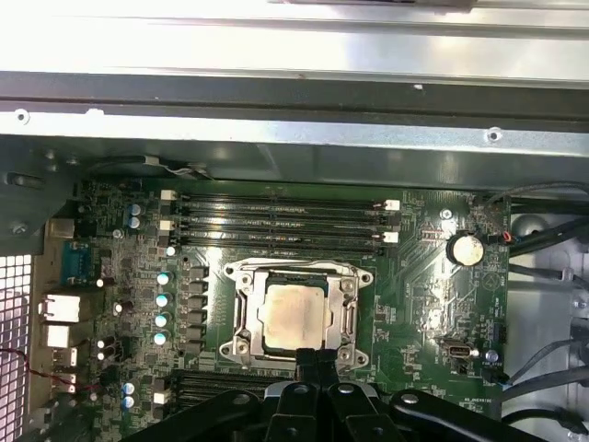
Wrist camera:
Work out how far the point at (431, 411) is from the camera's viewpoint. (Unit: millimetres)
102 mm

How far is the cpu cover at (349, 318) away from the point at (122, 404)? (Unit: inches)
6.7 in

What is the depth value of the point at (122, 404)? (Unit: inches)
10.1 in

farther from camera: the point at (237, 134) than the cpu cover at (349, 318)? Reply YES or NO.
NO

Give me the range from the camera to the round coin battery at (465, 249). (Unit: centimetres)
24.2 cm

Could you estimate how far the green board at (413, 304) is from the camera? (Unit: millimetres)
248 mm

